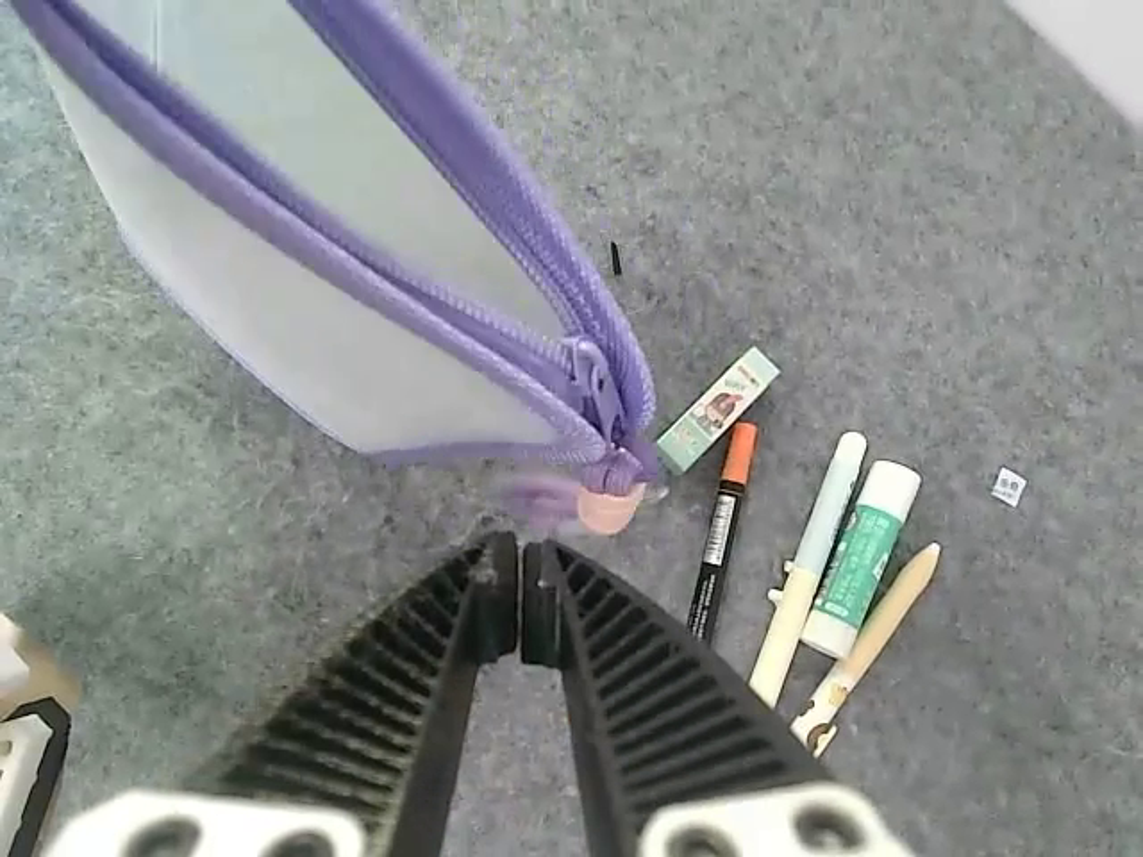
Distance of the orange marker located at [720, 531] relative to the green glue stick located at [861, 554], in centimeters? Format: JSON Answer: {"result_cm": 5.6}
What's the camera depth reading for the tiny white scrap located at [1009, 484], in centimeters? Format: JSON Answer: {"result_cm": 35.0}
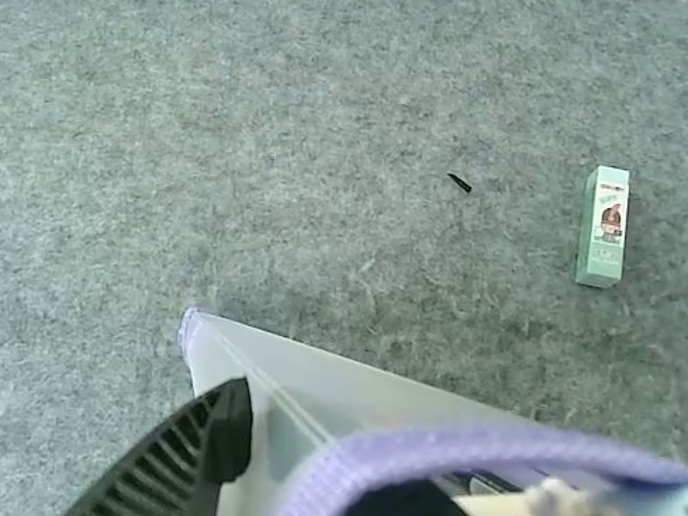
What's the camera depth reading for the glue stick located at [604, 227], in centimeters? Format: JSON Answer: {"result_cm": 27.9}
